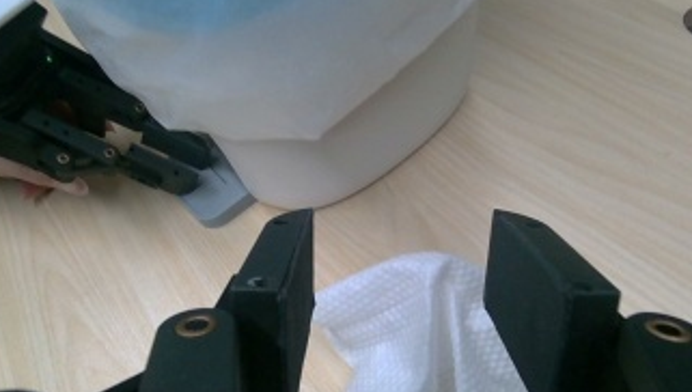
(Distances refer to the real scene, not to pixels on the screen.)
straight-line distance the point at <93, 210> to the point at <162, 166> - 7.8 centimetres.
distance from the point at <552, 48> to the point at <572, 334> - 30.9 centimetres.
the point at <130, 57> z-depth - 18.3 centimetres.
